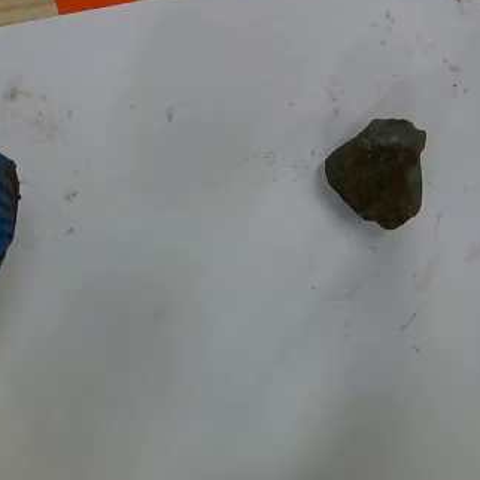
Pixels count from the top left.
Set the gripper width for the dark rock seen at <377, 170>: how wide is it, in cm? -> Around 2.7 centimeters
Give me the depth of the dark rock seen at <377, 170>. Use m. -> Around 0.143 meters
